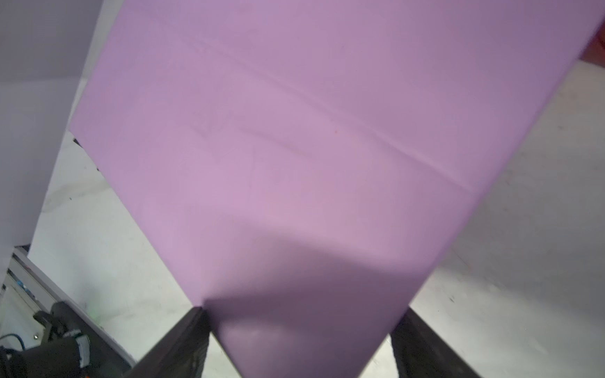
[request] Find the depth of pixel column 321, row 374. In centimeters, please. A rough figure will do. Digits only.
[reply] 8
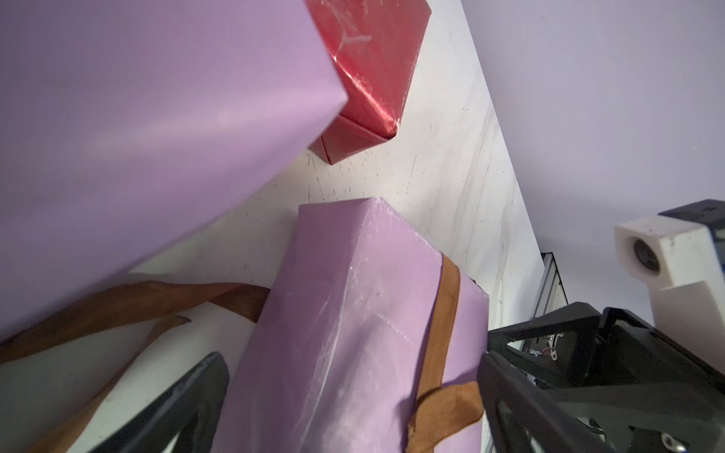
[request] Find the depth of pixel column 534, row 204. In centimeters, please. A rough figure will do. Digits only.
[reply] 59
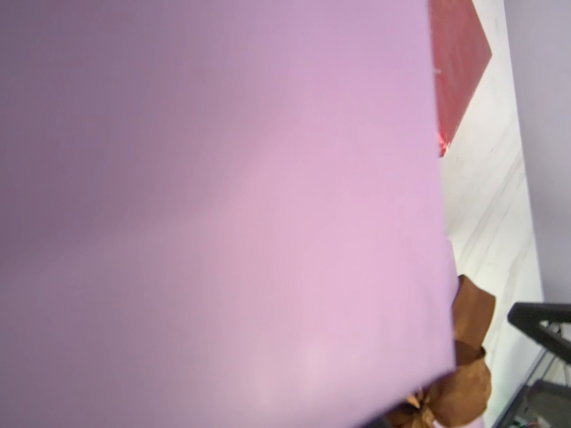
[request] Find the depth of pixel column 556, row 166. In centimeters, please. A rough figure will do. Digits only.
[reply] 46
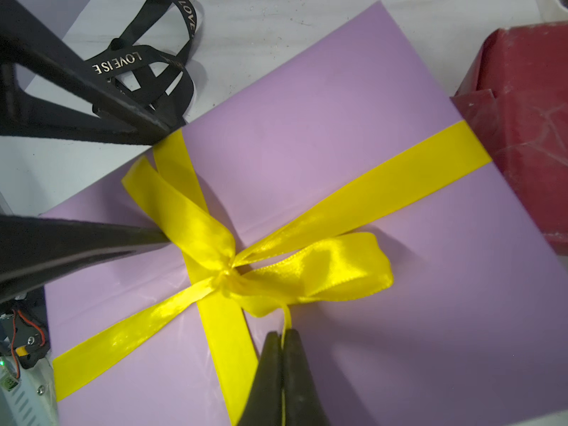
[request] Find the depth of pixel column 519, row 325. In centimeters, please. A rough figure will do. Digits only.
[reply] 8
